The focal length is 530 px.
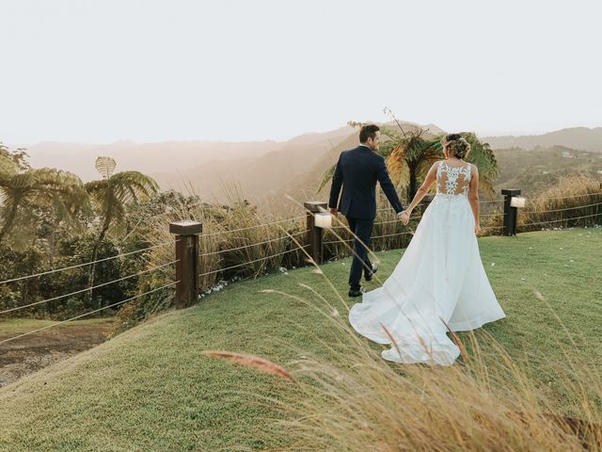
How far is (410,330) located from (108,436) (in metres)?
2.07

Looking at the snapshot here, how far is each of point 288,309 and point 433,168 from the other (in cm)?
170

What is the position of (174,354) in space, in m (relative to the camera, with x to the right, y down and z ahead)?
(-0.89, 0.91, 3.75)

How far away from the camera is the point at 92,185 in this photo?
52.6ft

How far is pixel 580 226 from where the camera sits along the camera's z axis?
1026cm

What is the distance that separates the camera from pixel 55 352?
6.32 m

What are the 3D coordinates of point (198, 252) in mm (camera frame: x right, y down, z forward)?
(-1020, 268, 5320)

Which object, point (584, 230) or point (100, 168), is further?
point (100, 168)

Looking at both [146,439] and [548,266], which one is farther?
[548,266]

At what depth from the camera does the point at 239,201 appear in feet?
21.5

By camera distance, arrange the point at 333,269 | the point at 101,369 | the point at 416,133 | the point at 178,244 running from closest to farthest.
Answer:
the point at 101,369, the point at 178,244, the point at 333,269, the point at 416,133

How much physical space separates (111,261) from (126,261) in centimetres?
321

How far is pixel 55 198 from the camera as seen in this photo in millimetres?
14039

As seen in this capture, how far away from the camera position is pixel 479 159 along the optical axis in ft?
30.1

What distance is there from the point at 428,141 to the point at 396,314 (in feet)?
18.9

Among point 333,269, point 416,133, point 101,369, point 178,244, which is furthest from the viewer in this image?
point 416,133

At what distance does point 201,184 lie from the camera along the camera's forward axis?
650cm

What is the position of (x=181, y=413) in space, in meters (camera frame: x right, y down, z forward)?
(-0.66, 1.03, 2.93)

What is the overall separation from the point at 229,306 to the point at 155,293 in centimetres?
136

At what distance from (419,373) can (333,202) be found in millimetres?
3556

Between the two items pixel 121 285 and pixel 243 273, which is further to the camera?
pixel 121 285

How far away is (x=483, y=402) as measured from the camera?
1523 millimetres

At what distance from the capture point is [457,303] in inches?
163
